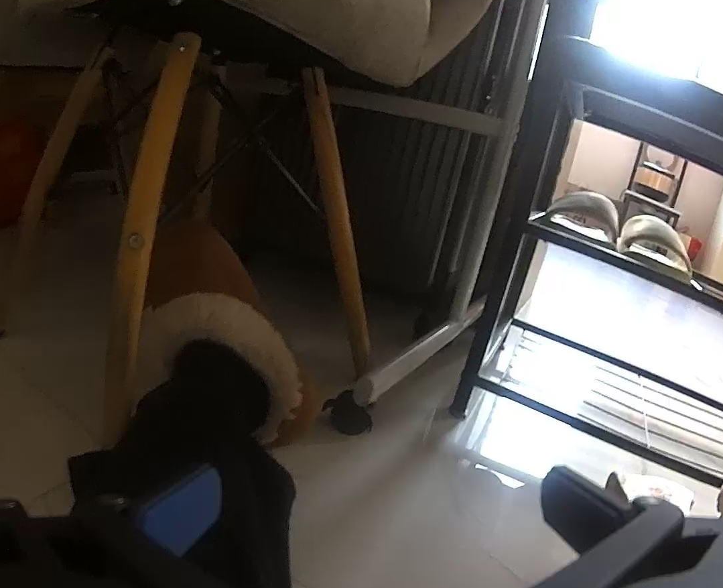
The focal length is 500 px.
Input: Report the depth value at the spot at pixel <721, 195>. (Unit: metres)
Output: Approximately 2.448 m.
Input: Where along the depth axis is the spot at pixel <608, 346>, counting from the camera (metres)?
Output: 1.046 m from the camera.
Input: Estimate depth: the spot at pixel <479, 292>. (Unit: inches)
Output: Maybe 33.9 in.
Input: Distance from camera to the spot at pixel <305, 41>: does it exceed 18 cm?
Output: yep
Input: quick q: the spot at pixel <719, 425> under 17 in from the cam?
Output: nope
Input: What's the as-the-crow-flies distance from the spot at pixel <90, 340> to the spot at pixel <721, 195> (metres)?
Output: It's about 3.251 m.
